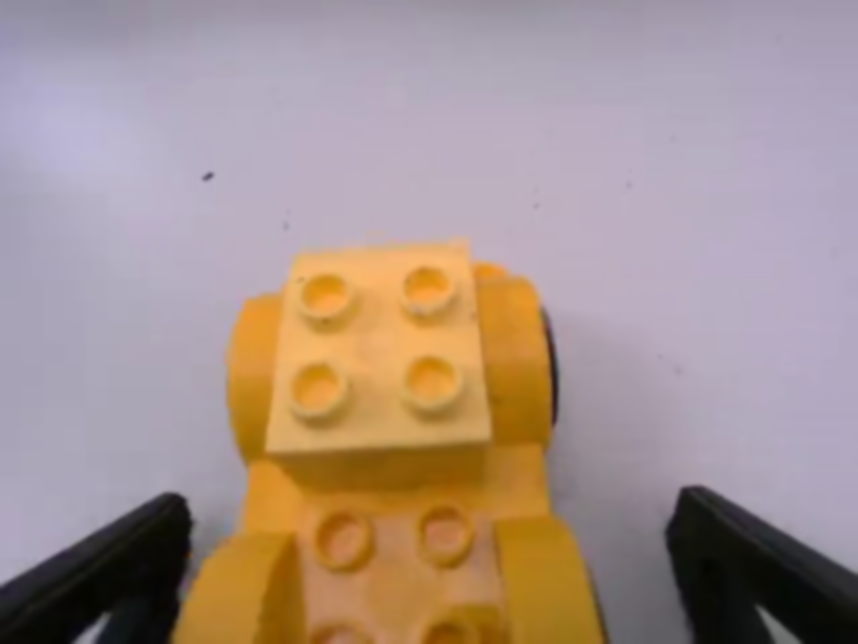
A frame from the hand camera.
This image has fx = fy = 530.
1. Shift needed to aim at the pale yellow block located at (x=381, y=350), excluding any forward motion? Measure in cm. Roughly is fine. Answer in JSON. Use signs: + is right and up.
{"right_cm": -1, "up_cm": 4}
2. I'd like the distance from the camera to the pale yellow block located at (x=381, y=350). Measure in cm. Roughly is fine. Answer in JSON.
{"answer_cm": 8}
